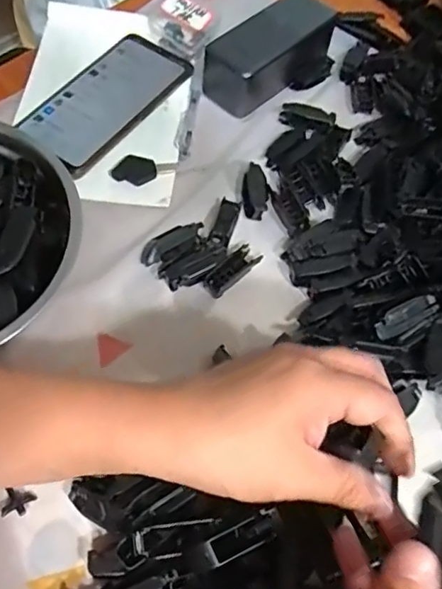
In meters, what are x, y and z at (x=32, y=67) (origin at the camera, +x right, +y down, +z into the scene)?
(-0.170, -0.205, 0.498)

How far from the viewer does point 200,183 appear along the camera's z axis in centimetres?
46.4

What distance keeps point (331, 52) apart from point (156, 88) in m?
0.17

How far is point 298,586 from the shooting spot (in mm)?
308

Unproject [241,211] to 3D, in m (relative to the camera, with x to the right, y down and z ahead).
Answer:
(0.017, -0.068, 0.451)

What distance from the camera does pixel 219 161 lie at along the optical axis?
47.6 cm

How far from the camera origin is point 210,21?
517 mm

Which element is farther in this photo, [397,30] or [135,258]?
[397,30]

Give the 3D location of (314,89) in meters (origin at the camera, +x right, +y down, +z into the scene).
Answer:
(0.087, -0.192, 0.527)

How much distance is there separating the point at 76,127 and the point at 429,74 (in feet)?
1.00

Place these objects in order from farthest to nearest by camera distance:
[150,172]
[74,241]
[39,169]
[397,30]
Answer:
[397,30], [150,172], [39,169], [74,241]

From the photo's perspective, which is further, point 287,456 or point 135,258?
point 135,258

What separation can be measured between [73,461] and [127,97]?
1.141 feet

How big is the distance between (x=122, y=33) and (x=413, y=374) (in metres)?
0.41

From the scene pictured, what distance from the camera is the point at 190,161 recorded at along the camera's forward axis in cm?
47.4

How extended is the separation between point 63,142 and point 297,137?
200 mm

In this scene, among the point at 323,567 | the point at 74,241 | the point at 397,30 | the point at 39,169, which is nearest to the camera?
the point at 323,567

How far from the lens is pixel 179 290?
0.42 meters

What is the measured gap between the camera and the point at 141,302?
410mm

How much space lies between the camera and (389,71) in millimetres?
514

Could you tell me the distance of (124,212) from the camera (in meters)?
0.44

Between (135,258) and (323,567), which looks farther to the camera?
(135,258)

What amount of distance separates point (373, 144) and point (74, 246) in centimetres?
28.1
